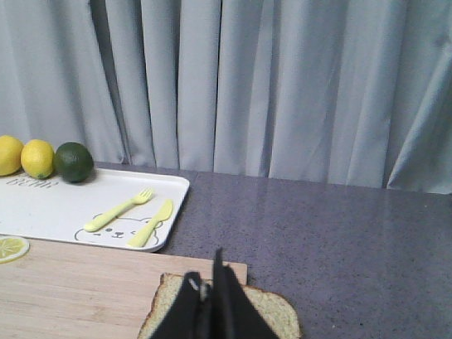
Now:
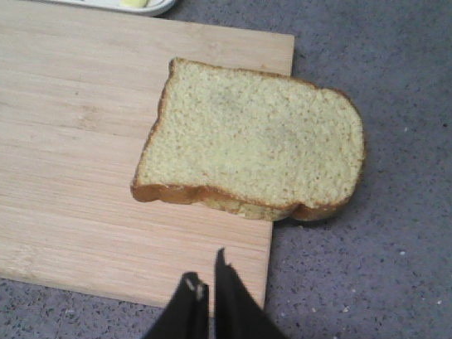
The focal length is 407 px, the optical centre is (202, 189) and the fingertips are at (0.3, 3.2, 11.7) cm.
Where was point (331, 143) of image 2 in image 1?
[276, 326]
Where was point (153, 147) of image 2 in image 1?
[148, 327]
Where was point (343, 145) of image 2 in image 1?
[285, 327]
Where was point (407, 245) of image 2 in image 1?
out of view
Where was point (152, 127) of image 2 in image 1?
[147, 315]
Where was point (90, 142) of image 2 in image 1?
[99, 330]
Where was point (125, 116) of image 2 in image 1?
[126, 312]
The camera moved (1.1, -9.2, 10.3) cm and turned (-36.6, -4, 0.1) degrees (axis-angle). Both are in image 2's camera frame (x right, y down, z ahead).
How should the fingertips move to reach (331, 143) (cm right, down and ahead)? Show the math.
Same point in image 1: (276, 326)
Lens distortion: small
Corrected for the turn = (276, 326) rotated by (36.6, 4, -0.1) degrees = (306, 57)
Shift in y = 57 − 143 = -86 px
Pixels from centre = 57 − 189 = -132 px
Depth = (focal length × move down − pixels from centre × move ahead) ÷ shift = (407 × (-9.2) − (-132) × 10.3) ÷ (-86) = (-3744.4 − (-1359.6)) ÷ (-86) = -2384.8 ÷ (-86) = 27.7 cm
Right of the camera = (x − centre x) × depth ÷ focal length = (331 − 202) × 27.7 ÷ 407 = 8.8 cm
Down from the camera = (y − centre y) × depth ÷ focal length = (143 − 189) × 27.7 ÷ 407 = -3.1 cm
From the fingertips = (right, down, depth) − fingertips = (8.8, -3.1, 27.7) − (0.3, 3.2, 11.7) = (8.5, -6.3, 16.0) cm
Is that point where the fingertips would close? no
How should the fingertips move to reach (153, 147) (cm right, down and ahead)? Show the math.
Same point in image 1: (148, 327)
Lens distortion: small
Corrected for the turn = (148, 327) rotated by (36.6, 4, -0.1) degrees = (178, 58)
Shift in y = 58 − 147 = -89 px
Pixels from centre = 58 − 189 = -131 px
Depth = (focal length × move down − pixels from centre × move ahead) ÷ shift = (407 × (-9.2) − (-131) × 10.3) ÷ (-89) = (-3744.4 − (-1349.3)) ÷ (-89) = -2395.1 ÷ (-89) = 26.9 cm
Right of the camera = (x − centre x) × depth ÷ focal length = (153 − 202) × 26.9 ÷ 407 = -3.2 cm
Down from the camera = (y − centre y) × depth ÷ focal length = (147 − 189) × 26.9 ÷ 407 = -2.8 cm
From the fingertips = (right, down, depth) − fingertips = (-3.2, -2.8, 26.9) − (0.3, 3.2, 11.7) = (-3.5, -6.0, 15.2) cm
Is that point where the fingertips would close? no
